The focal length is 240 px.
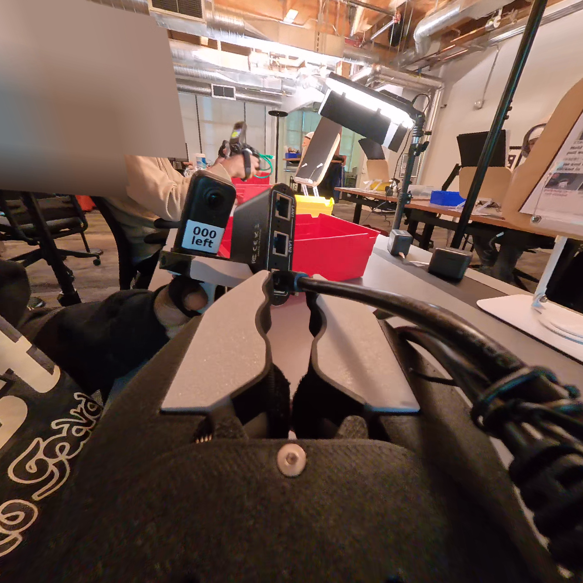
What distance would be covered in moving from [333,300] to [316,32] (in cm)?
552.6

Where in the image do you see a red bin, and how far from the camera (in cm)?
[331,249], 44.9 cm

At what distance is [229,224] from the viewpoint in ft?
1.868

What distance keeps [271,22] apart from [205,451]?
5321mm

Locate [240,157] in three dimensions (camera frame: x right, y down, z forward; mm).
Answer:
(-193, -511, 934)

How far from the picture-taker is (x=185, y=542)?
4.0 centimetres

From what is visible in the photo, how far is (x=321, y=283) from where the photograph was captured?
0.109 m

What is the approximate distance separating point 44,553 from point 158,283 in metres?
0.450

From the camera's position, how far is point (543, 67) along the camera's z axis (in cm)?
337.8

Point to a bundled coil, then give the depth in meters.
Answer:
[520,407], 0.048 meters

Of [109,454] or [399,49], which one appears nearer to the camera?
[109,454]

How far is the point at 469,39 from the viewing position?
11.350ft

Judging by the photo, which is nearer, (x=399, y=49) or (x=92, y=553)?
(x=92, y=553)

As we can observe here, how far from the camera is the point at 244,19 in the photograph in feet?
11.392

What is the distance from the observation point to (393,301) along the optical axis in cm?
7.4

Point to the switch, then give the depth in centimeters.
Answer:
[261,233], 15.5 centimeters

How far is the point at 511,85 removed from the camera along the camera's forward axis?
115.6cm

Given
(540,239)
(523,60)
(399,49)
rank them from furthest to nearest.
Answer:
1. (399,49)
2. (540,239)
3. (523,60)

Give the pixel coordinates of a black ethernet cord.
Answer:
(410, 312)

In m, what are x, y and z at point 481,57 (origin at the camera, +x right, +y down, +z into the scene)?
(3.151, -3.882, 4.064)

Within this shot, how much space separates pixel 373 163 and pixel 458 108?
3.380 metres
